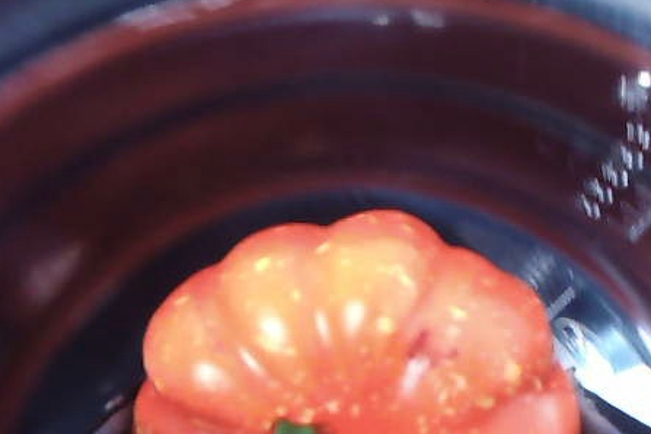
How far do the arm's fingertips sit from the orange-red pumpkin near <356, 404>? 3.0 cm.
